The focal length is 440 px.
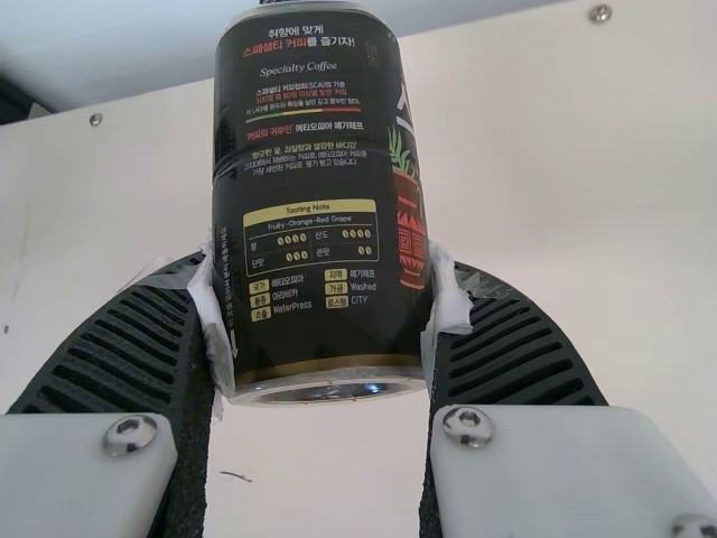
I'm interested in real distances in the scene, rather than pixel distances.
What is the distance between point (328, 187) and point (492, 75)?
0.254 meters

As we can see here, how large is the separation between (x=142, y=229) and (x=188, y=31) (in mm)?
195

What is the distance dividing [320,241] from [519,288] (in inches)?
7.43

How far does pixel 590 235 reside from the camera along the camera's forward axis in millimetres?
253

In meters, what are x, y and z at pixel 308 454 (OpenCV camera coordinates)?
(-0.031, 0.112, 0.265)

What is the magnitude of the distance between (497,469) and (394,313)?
46 millimetres

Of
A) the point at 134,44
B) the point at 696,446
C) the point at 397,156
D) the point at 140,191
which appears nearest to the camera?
the point at 397,156

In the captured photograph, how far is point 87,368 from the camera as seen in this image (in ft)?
0.257

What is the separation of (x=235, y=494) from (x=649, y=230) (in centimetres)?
29.0

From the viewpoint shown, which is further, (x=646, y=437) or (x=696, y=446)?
(x=696, y=446)

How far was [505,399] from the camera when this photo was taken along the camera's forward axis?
0.074 m

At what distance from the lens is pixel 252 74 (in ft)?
0.356

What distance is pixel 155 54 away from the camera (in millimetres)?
434

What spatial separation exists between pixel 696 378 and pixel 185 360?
245 millimetres

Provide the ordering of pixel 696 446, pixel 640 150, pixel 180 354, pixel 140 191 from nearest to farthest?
pixel 180 354 < pixel 696 446 < pixel 640 150 < pixel 140 191

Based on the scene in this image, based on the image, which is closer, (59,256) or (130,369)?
(130,369)

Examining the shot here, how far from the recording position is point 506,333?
0.088 meters

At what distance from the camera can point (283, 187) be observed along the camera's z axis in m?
0.101

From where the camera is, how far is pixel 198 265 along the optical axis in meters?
0.109

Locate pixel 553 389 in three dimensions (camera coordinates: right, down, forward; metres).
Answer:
(0.033, 0.021, 0.075)

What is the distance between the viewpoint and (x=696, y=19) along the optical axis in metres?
0.272

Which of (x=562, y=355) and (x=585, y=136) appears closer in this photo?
(x=562, y=355)

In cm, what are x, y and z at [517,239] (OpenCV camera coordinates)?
(9.5, -1.8, 26.5)
